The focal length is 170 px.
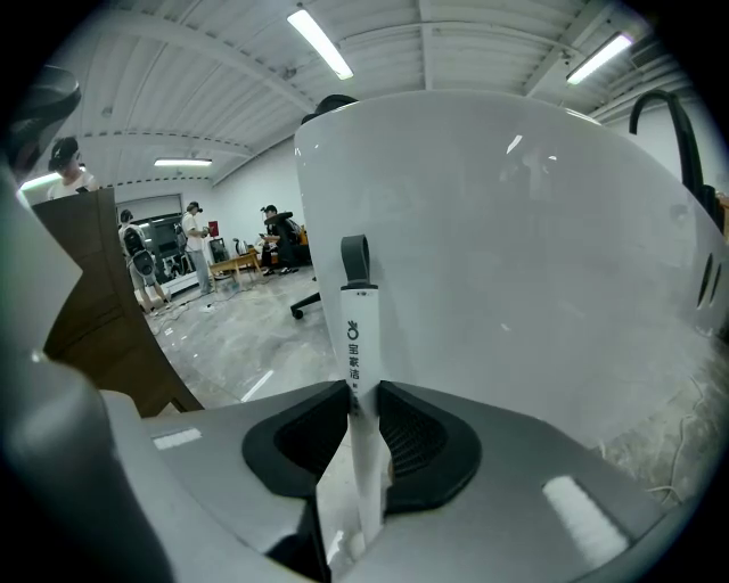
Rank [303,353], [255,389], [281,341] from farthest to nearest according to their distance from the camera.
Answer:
[281,341]
[303,353]
[255,389]

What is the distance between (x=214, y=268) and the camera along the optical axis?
6.456 ft

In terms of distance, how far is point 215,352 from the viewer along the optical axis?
2.490 feet

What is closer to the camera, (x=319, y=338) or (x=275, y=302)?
(x=319, y=338)

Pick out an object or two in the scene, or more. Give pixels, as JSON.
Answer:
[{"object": "glossy white bathtub", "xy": [513, 252]}]

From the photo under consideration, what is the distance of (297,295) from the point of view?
1.474 metres

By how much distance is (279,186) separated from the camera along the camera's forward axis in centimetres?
304.8

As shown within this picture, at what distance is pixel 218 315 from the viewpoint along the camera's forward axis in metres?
1.262

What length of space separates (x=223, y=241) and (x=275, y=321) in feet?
15.463

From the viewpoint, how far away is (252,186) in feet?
10.356

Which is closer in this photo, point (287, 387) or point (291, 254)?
point (287, 387)

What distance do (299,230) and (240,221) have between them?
220.1cm

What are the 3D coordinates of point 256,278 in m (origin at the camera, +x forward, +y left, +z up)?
(2.600, 1.815, 0.280)

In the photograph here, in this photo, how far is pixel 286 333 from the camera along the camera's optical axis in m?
0.889

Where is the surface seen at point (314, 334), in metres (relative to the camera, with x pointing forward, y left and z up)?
(0.851, 0.258, -0.201)

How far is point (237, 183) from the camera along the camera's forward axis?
3.197 meters

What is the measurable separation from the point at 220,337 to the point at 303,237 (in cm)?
228.6

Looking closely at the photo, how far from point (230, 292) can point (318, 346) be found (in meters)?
2.063
